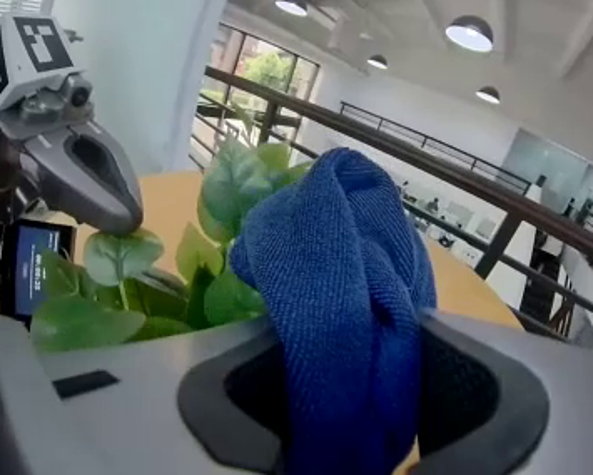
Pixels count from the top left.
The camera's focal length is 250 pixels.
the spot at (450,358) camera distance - 71mm
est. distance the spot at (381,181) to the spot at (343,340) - 66mm
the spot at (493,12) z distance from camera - 2078mm
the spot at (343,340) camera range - 83mm
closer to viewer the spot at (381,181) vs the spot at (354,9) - the spot at (381,181)
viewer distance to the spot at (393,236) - 101mm
